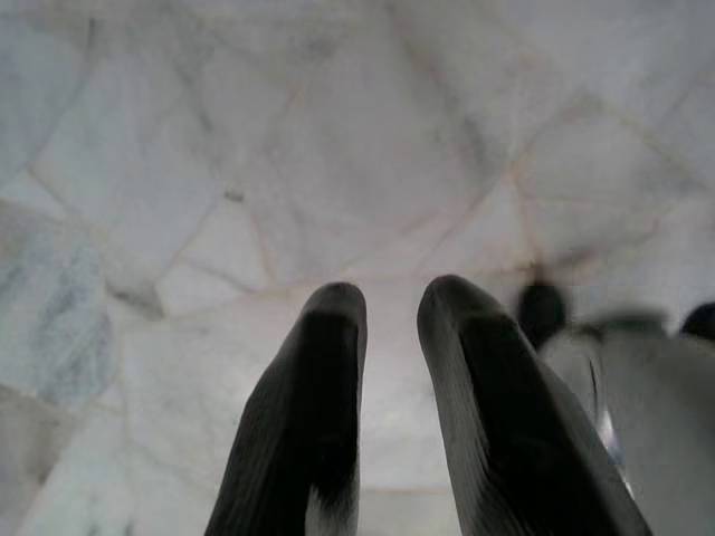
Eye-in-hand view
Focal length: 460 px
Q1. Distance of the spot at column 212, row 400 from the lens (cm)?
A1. The depth is 71.9 centimetres.

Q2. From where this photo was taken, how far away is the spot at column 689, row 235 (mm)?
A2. Depth: 590 millimetres.

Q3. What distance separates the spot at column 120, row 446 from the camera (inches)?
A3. That's 30.0 inches.

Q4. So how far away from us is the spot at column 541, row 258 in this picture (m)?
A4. It's roughly 0.624 metres from the lens.

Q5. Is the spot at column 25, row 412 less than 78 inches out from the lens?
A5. Yep.

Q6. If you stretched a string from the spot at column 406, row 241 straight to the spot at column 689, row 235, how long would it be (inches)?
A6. Looks like 14.8 inches.

